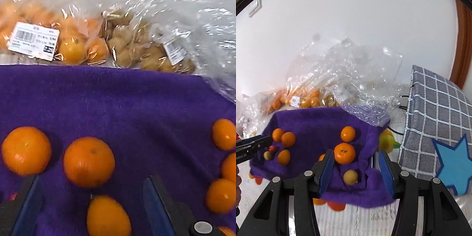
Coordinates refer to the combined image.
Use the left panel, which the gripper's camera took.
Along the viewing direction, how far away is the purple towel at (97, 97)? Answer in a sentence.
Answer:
From the lens, the purple towel at (97, 97) is about 10.0 inches away.
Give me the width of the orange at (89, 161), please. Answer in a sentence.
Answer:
Width-wise, the orange at (89, 161) comes in at 1.7 inches.
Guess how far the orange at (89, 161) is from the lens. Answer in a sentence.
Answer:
In this image, the depth of the orange at (89, 161) is roughly 7.4 inches.
